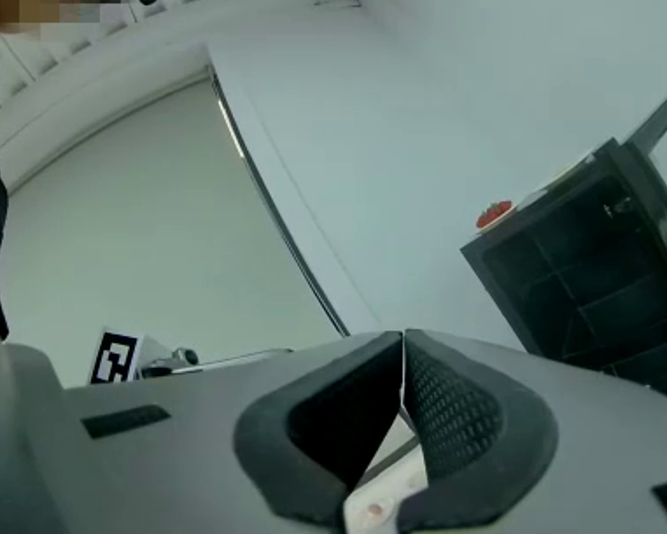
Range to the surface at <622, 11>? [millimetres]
225 millimetres.
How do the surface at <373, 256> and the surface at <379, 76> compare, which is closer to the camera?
The surface at <373, 256>.
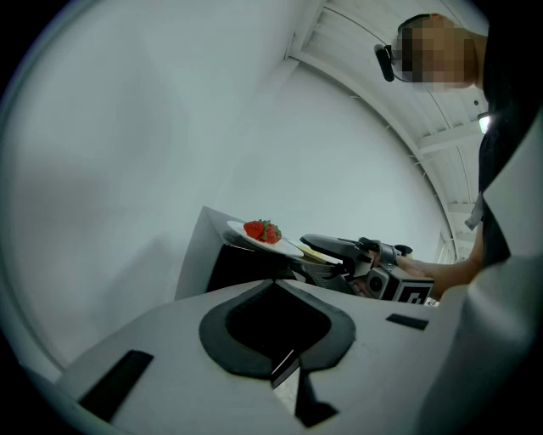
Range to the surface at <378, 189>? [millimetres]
1119 millimetres.
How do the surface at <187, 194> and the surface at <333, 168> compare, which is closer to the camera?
The surface at <187, 194>.
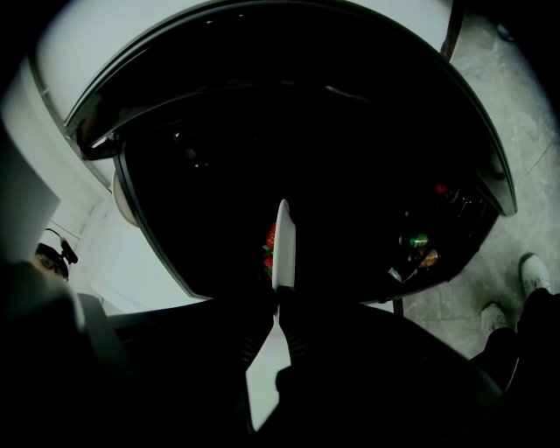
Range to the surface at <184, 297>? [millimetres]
600 millimetres.
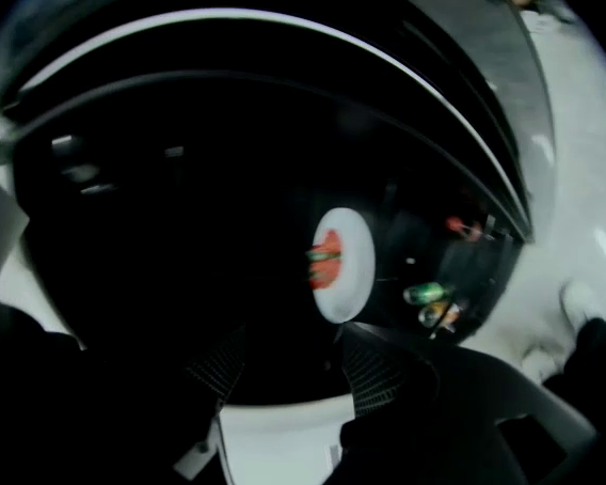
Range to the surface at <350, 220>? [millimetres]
186 millimetres.
